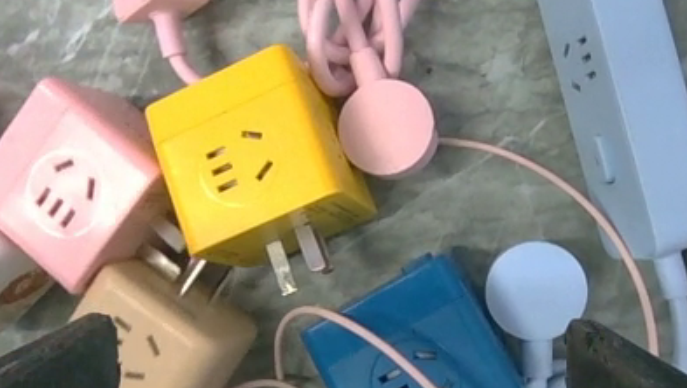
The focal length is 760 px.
Depth estimate for point 467,135, please. Report lengths in mm.
312 millimetres

Depth estimate for point 158,173, please. Report lengths in mm.
278 millimetres

How far is point 516,233 from where the picture was taken? Report lengths in mm.
307 millimetres

